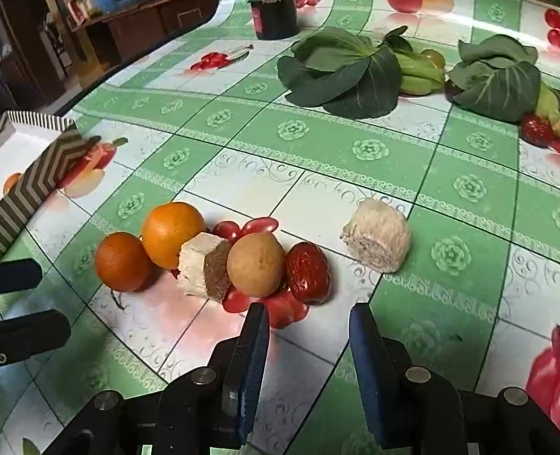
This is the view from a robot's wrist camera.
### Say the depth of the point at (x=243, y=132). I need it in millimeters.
The camera sees the point at (x=243, y=132) at a depth of 235 mm.

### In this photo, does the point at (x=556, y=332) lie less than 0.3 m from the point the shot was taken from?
yes

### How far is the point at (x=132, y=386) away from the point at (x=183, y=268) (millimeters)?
The distance of the point at (x=132, y=386) from the point at (x=183, y=268) is about 64 mm.

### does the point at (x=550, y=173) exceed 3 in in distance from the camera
yes

